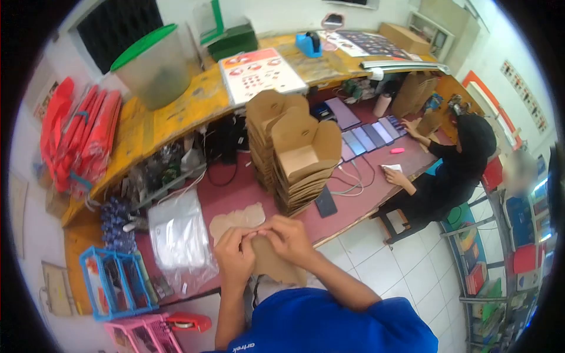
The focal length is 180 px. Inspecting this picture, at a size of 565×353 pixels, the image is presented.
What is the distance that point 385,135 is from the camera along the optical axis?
34.92 inches

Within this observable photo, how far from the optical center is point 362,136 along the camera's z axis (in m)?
0.890

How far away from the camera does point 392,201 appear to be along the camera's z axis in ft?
3.876

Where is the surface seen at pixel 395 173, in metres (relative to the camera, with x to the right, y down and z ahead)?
(0.544, -0.059, 0.783)

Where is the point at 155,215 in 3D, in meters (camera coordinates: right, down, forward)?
(-0.627, 0.143, 0.699)

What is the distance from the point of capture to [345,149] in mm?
855

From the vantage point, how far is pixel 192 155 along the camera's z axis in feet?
2.578

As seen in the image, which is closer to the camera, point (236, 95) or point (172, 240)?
point (236, 95)

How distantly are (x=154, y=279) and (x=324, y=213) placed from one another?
0.867 meters

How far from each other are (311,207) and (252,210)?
251 mm

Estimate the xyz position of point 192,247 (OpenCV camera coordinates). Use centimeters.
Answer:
(-39.8, 26.2, 66.0)

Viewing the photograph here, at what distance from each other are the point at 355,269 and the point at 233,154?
4.311ft

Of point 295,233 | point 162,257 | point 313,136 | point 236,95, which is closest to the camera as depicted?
point 295,233

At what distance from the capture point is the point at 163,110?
0.456 meters

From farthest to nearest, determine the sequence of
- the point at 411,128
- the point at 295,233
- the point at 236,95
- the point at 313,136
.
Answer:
the point at 411,128 → the point at 236,95 → the point at 313,136 → the point at 295,233

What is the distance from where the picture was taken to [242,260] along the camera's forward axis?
0.986 feet

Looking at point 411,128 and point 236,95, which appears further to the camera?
point 411,128

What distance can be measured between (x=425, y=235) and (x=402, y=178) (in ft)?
3.652

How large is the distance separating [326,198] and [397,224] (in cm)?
82.0

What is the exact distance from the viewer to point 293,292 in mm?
414

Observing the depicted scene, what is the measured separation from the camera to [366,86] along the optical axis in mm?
938

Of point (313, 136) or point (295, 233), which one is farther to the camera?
point (313, 136)

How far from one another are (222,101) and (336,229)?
0.639 meters
